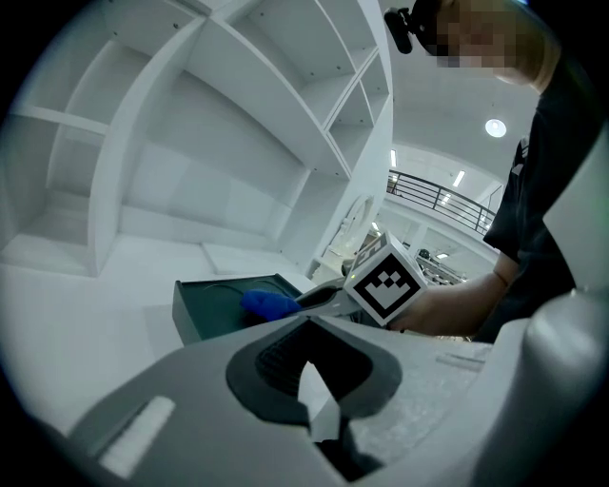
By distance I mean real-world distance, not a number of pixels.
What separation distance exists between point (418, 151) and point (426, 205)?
83.06 inches

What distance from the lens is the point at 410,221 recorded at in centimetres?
364.6

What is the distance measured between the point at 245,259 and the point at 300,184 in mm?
486

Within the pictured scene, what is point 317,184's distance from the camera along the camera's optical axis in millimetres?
702

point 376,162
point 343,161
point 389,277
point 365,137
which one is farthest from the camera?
point 376,162

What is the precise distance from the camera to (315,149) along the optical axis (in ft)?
1.586

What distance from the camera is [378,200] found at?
6.208 feet

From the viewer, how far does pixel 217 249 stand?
473mm

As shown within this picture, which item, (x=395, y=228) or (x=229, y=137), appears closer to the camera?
(x=229, y=137)

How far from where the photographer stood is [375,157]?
4.050 ft

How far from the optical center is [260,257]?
617 mm

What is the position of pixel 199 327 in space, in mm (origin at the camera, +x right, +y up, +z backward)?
(-125, -97, -131)

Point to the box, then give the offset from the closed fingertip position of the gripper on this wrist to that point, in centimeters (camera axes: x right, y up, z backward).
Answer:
(206,309), offset (-15.2, -4.0, -6.1)

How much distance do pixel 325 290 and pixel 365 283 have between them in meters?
0.103

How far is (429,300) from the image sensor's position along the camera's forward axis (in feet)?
0.467

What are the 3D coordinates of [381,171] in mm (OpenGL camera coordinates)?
(915, 898, -1536)

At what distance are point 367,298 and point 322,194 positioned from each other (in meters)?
0.627

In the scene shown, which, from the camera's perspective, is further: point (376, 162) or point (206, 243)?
point (376, 162)

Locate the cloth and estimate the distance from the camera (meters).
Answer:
(268, 302), 0.199 meters
